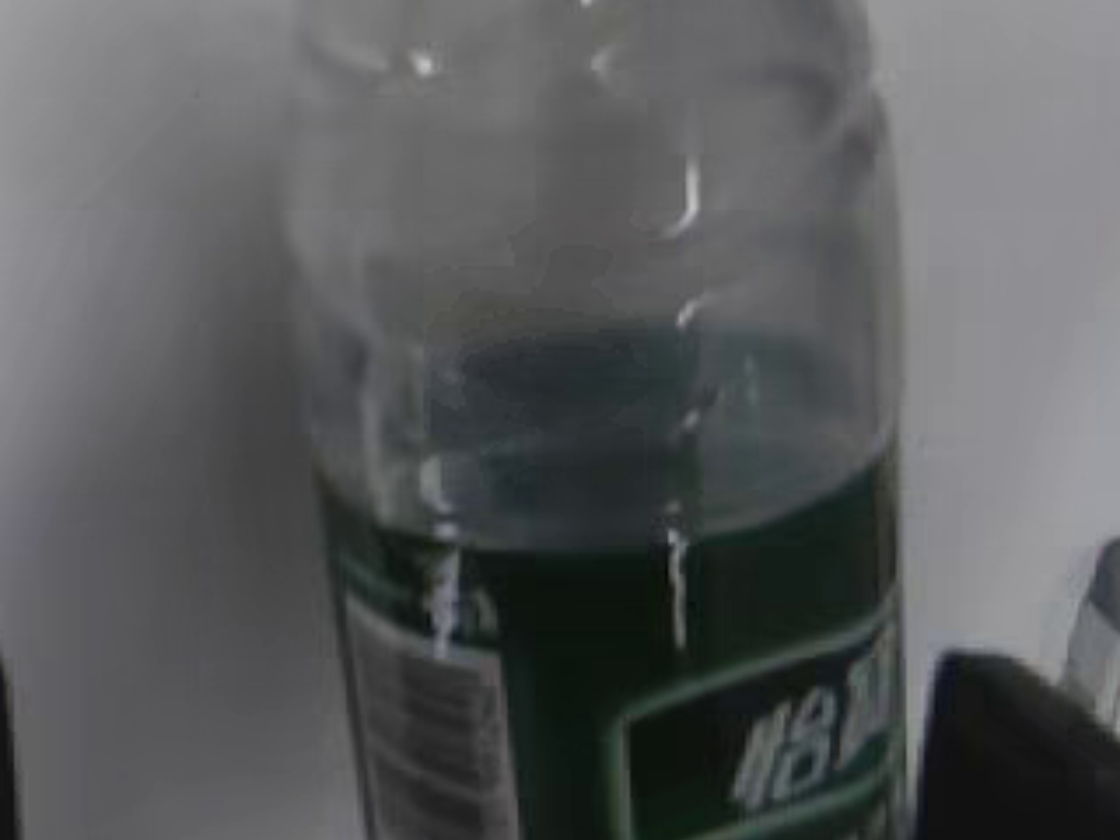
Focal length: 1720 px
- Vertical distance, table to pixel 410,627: 4.7 cm.
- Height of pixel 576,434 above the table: 5.1 cm.
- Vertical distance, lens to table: 18.9 cm.
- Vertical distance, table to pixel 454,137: 4.3 cm.
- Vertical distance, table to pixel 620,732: 5.6 cm.
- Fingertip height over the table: 9.0 cm.
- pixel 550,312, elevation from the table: 4.9 cm.
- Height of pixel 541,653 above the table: 5.4 cm.
